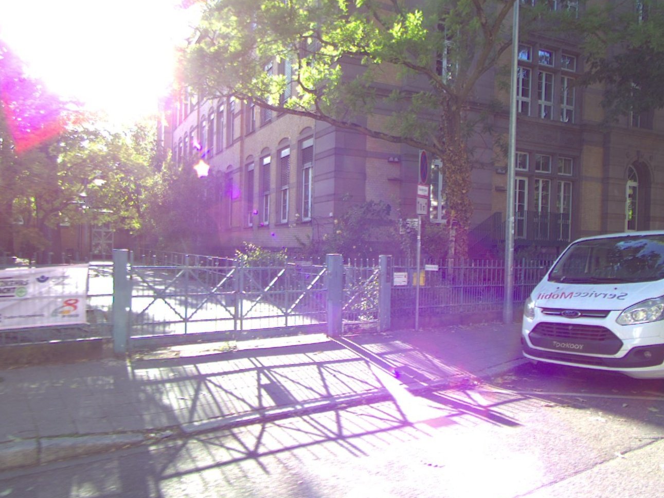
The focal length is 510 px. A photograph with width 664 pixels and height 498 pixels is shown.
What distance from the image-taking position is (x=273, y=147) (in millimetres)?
21895

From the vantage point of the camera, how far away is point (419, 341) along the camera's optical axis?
27.1ft

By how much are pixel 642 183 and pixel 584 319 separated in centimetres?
2173

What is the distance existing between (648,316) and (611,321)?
14.7 inches

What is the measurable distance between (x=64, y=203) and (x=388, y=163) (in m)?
11.1

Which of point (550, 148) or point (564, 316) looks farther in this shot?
point (550, 148)

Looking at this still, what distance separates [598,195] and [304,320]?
60.5 ft

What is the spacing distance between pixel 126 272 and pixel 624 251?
7387mm

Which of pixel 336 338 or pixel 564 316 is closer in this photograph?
pixel 564 316

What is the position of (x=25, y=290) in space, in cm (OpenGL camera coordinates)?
(-366, -48, -577)

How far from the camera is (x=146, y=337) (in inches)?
263

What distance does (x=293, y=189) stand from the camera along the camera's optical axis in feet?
65.5

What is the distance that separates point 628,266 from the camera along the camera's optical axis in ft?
26.0

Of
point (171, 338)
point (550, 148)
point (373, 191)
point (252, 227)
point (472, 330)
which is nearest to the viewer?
point (171, 338)

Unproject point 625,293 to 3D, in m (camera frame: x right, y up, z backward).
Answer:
(3.41, -0.50, -6.20)

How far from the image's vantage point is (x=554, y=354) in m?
6.55

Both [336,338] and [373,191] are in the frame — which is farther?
[373,191]

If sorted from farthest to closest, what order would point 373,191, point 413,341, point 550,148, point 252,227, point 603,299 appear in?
point 252,227, point 550,148, point 373,191, point 413,341, point 603,299

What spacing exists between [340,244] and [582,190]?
12858mm

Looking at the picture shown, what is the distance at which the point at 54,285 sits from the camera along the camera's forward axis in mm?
5937

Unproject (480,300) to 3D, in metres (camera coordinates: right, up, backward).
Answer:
(3.31, -1.12, -11.72)

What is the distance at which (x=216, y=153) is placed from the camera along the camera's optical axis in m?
29.9

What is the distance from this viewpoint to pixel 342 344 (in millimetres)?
7859
